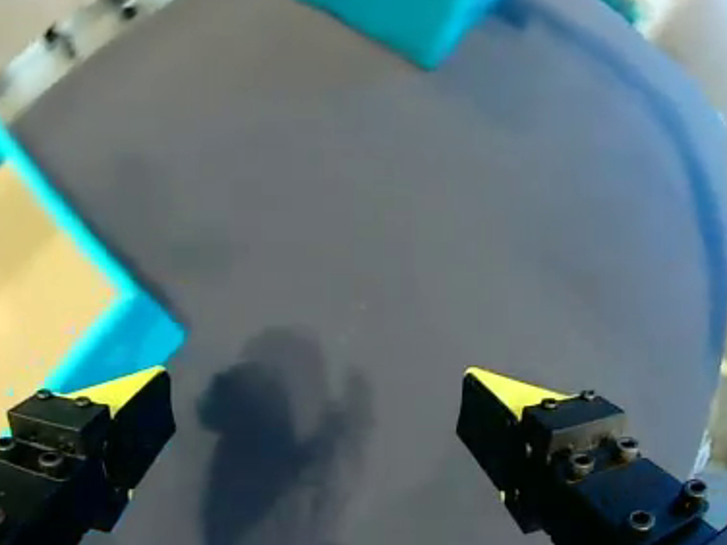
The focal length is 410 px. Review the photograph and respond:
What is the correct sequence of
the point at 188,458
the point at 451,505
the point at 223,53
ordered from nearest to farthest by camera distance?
the point at 188,458, the point at 451,505, the point at 223,53

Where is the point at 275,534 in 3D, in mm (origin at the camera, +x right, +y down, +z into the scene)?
(-65, 220, 284)

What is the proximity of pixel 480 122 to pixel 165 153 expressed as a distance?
35.9cm

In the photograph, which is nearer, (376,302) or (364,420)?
(364,420)

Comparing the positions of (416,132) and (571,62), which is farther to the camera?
(571,62)

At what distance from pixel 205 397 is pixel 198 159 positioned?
0.222 metres

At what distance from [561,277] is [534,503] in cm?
39.4

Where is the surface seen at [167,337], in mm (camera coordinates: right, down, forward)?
(-144, 52, 279)

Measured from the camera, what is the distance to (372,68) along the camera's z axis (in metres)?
0.445

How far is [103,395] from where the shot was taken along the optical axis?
82mm

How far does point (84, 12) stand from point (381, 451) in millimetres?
1907

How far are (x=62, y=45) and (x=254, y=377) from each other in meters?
1.708

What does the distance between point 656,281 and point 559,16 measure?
0.524m

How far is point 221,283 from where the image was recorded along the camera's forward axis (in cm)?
33.4

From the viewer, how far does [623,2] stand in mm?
1309

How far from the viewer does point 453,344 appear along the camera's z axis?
1.202 ft

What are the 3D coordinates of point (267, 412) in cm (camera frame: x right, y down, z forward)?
(-7.5, 11.5, 31.3)

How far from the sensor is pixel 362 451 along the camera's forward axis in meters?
0.321

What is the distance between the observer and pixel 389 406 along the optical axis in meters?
0.337

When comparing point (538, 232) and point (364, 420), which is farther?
point (538, 232)

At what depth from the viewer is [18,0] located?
82.6 cm

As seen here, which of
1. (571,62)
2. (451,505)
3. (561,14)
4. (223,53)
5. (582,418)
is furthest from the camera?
(561,14)

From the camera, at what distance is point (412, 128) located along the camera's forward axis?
42.9 centimetres
